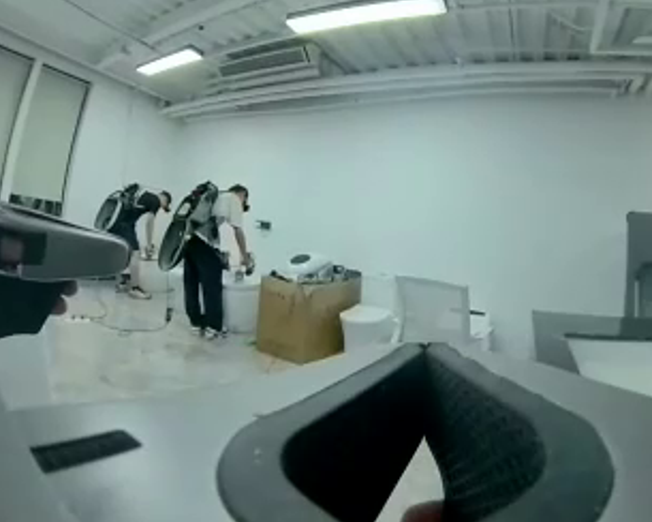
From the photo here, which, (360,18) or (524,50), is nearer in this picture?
(360,18)

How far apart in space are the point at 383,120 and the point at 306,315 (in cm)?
204.4

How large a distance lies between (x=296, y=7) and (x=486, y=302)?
3.072 m

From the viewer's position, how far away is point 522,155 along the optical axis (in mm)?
2358

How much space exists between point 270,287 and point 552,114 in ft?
9.609

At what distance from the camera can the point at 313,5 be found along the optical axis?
2.220 meters

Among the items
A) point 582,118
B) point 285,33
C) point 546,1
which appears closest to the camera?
point 546,1

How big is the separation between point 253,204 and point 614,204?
3.917 m

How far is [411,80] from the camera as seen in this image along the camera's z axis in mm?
2553

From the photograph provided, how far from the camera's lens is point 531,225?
7.749 feet

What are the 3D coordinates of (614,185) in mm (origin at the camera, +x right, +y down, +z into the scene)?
(2346, -528, 1927)

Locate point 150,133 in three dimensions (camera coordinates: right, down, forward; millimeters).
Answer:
(-2751, -1766, 4679)

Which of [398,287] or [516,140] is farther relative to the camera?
[516,140]

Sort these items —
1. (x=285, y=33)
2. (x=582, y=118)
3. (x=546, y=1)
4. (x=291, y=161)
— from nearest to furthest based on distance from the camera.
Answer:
(x=546, y=1)
(x=582, y=118)
(x=285, y=33)
(x=291, y=161)

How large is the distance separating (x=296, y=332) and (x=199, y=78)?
343.6 centimetres

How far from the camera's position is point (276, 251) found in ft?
12.792

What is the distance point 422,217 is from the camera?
114.87 inches

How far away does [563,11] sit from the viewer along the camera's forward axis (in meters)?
1.470

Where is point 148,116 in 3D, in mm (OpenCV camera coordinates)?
(-2806, -2010, 4604)

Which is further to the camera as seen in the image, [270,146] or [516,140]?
[270,146]

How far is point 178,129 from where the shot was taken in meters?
4.990

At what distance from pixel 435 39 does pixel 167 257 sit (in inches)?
122.14

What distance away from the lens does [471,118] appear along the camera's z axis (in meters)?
2.602
